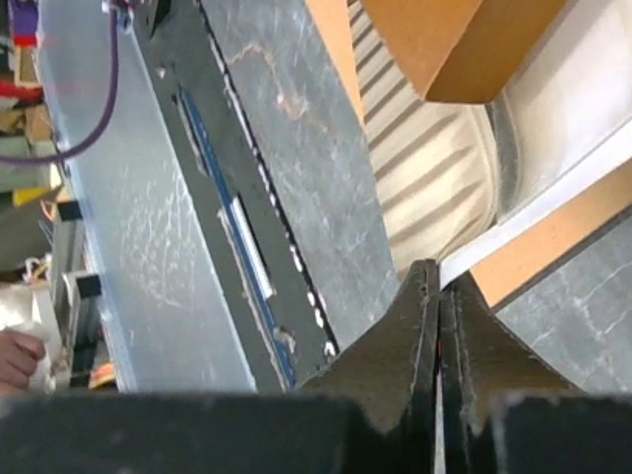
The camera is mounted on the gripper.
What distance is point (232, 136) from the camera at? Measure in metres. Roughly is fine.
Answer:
0.43 metres
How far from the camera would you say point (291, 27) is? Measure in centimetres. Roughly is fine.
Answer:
34 centimetres
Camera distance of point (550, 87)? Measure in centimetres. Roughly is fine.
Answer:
18 centimetres
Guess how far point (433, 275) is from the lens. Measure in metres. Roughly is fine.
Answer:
0.13 metres
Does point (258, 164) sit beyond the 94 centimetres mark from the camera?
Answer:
no
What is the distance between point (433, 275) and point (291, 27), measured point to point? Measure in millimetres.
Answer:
239 millimetres
